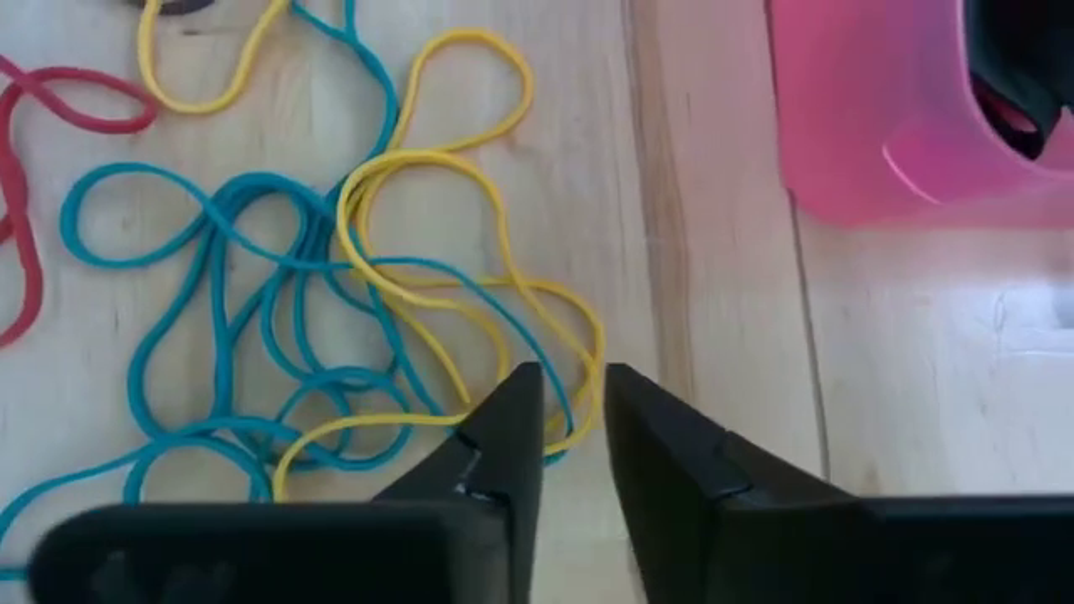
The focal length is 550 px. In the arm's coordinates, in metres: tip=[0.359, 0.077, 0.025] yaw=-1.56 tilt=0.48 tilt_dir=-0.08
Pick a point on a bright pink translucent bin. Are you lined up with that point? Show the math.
Bright pink translucent bin: at (896, 158)
Spot straight below the gripper: (568, 385)
Gap right in the image ≈ 0.062 m
Gap up in the image ≈ 0.046 m
Image right, in the arm's axes = (cos(yaw), sin(yaw)) = (cos(-1.56), sin(-1.56)) = (0.011, -1.000)
Image up, in the arm's axes = (-sin(yaw), cos(yaw)) = (1.000, 0.011)
Move = gap right · image right + gap up · image up = 0.062 · (0.011, -1.000) + 0.046 · (1.000, 0.011) = (0.047, -0.061) m
Target = tip + move = (0.359, 0.077) + (0.047, -0.061) = (0.406, 0.016) m
Length of the move = √(0.047² + (-0.061)²) = 0.077 m
Lined up (within 0.02 m)? 0.077 ≥ 0.02, so no
